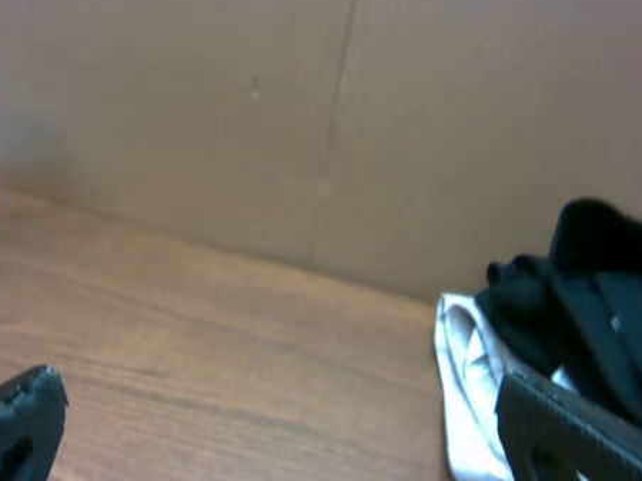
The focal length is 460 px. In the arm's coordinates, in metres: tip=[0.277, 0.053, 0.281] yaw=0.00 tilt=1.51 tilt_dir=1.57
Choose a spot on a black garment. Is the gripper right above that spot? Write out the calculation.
Black garment: pixel (592, 310)
Spot straight below the gripper: below the picture
Error right in the picture ≈ 0.252 m
Error up in the picture ≈ 0.213 m
Picture right, in the arm's axes = (cos(yaw), sin(yaw)) = (cos(0.00), sin(0.00)) = (1.000, 0.000)
Picture up, in the arm's axes = (-sin(yaw), cos(yaw)) = (0.000, 1.000)
Move = error right × picture right + error up × picture up = 0.252 × (1.000, 0.000) + 0.213 × (0.000, 1.000) = (0.252, 0.213) m
Goal = tip + move = (0.277, 0.053) + (0.252, 0.213) = (0.529, 0.266) m
Distance to move = √(0.252² + 0.213²) = 0.330 m
Lined up (within 0.02 m)? 0.330 ≥ 0.02, so no
